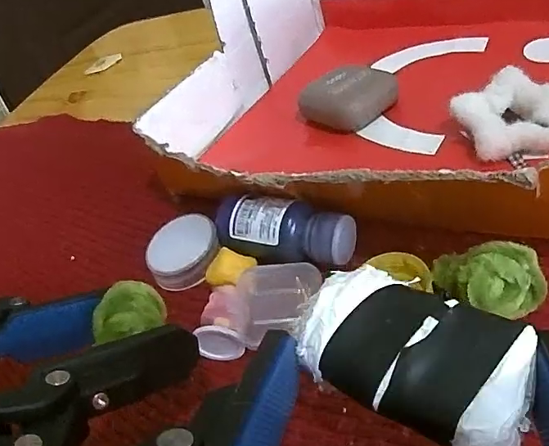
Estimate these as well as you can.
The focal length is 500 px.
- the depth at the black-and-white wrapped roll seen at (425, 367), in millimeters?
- roughly 102 mm
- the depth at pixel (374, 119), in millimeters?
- roughly 269 mm
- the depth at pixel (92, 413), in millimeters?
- roughly 125 mm
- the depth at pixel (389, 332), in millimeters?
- roughly 110 mm
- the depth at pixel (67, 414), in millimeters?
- roughly 112 mm
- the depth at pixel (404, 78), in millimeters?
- roughly 300 mm
